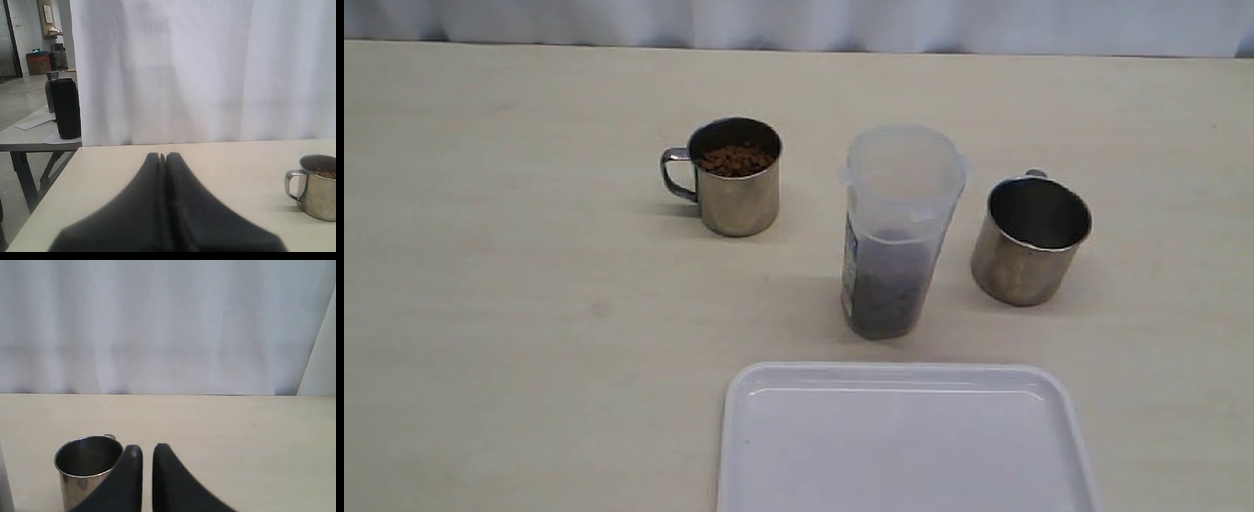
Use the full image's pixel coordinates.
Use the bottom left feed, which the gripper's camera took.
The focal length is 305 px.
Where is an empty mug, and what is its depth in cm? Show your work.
Location: (82, 463)
Opposite edges: (61, 484), (111, 435)
Size in pixels = √((111 - 61)² + (484 - 435)²) = 70 px
Real size ≈ 8.6 cm
Distance from the camera = focal length × real size / size in pixels = 305 × 8.6 / 70 = 37.5 cm
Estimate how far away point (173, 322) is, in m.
0.685
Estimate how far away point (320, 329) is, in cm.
68.0
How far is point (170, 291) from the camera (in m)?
0.653
